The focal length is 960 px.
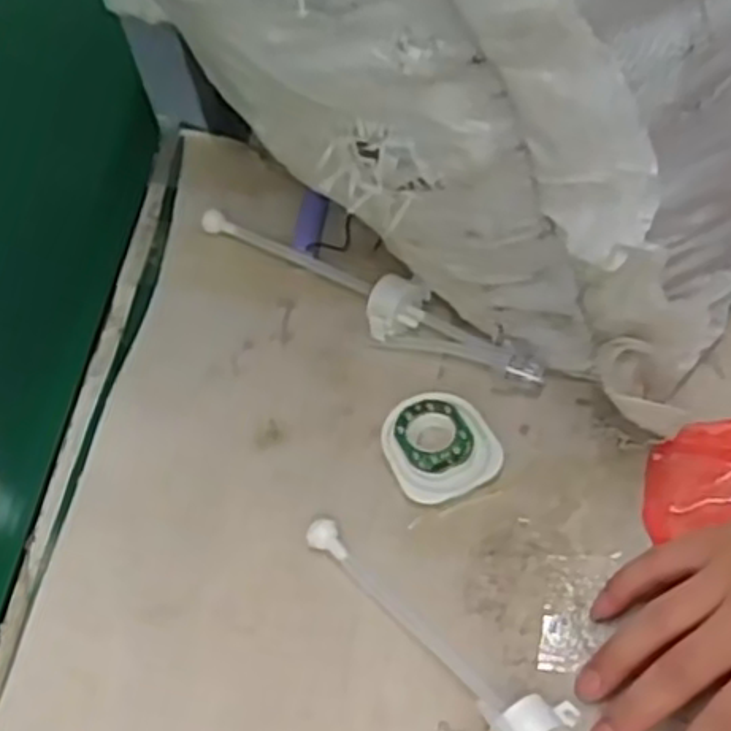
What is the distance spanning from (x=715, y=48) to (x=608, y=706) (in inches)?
9.51

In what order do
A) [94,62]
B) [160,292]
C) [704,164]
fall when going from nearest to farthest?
[704,164]
[160,292]
[94,62]

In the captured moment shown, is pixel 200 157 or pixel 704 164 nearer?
pixel 704 164

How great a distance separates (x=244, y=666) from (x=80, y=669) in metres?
0.067

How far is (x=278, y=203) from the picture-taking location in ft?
1.878

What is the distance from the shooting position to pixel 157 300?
1.728 feet

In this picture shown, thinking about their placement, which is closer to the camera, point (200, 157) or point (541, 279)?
point (541, 279)

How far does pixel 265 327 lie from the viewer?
507 mm

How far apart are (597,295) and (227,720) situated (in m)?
0.232

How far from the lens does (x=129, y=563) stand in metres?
0.433

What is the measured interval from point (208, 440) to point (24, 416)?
2.091 feet

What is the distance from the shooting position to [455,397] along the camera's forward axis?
457 mm

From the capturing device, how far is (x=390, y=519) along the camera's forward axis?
0.425 m

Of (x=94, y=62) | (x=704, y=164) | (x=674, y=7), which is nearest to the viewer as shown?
(x=674, y=7)

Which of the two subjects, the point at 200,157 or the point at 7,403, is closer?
the point at 200,157

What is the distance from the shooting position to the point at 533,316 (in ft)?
1.440

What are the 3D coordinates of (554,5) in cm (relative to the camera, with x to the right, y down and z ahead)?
(5.8, -10.9, 30.2)

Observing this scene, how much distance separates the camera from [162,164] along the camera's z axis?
589 mm

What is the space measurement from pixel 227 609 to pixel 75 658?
0.064 meters

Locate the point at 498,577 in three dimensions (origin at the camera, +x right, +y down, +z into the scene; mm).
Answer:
(57, 91, 403)

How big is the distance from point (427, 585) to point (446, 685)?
45 millimetres

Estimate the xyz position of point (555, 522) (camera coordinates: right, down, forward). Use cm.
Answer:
(8.4, 6.9, 41.5)

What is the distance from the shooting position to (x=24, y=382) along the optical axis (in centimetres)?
104.8
